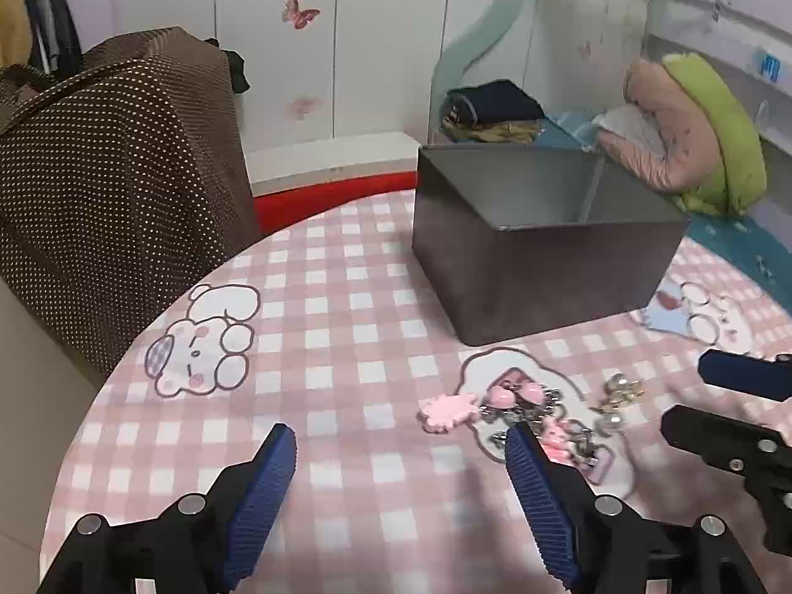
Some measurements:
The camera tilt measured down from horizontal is 42 deg.
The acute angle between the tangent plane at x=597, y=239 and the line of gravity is 1 deg.
